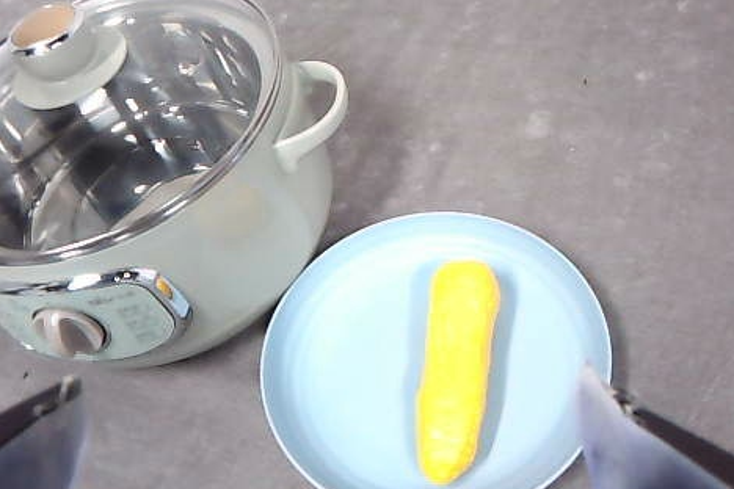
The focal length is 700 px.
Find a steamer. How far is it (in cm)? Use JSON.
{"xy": [138, 223], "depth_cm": 36.1}
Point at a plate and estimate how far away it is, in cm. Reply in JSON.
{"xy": [341, 359], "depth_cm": 43.8}
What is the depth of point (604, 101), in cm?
51.7
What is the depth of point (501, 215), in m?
0.479
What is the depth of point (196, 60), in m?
0.499
